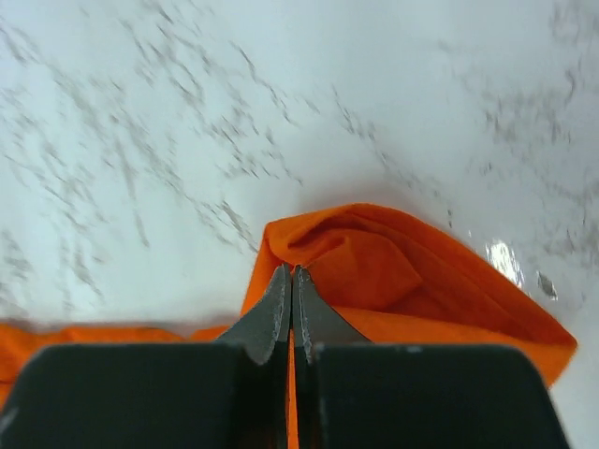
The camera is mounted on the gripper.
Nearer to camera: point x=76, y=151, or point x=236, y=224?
point x=236, y=224

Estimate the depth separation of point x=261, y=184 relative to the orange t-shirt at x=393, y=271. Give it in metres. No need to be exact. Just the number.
0.04

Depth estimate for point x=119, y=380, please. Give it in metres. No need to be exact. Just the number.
0.03

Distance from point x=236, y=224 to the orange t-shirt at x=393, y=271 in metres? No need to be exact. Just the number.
0.10

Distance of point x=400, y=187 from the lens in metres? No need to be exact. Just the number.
0.20

